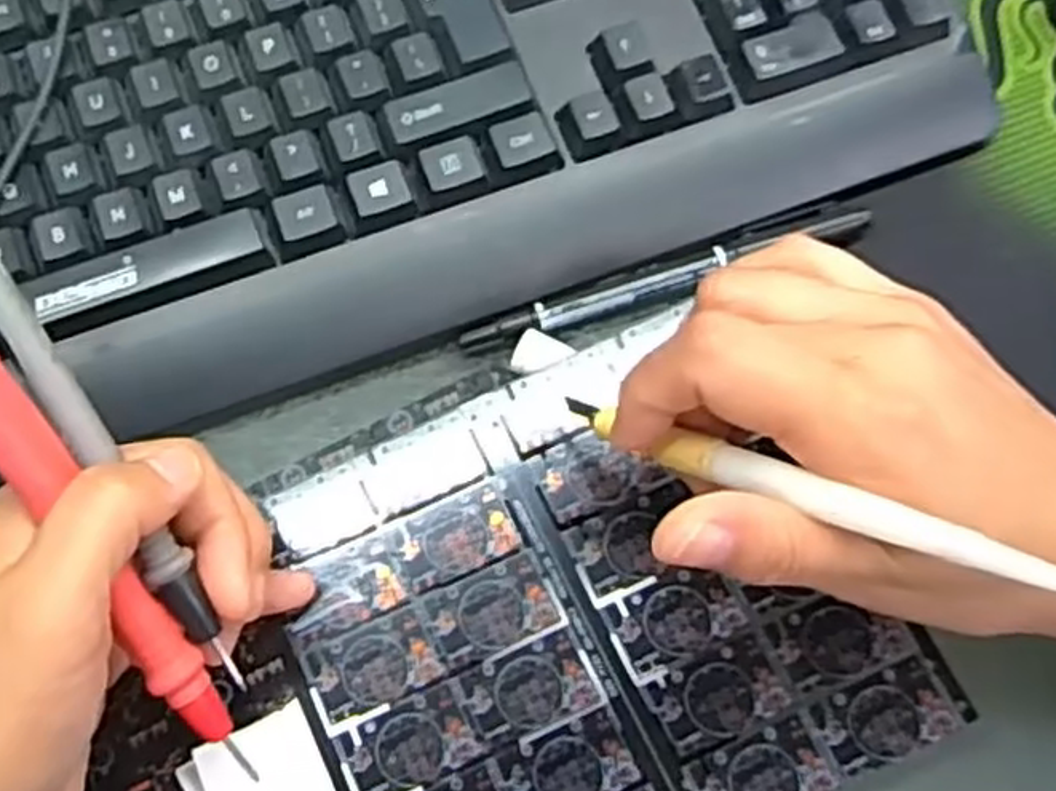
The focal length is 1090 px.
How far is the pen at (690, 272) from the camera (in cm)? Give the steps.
Opposite edges: (462, 347), (871, 220)
Actual size across the line of sight ≈ 13.9 cm
Apparent size = √((871 - 462)² + (347 - 220)²) = 428 px
Depth = focal length × actual size / apparent size = 1090 × 13.9 / 428 = 35.4 cm
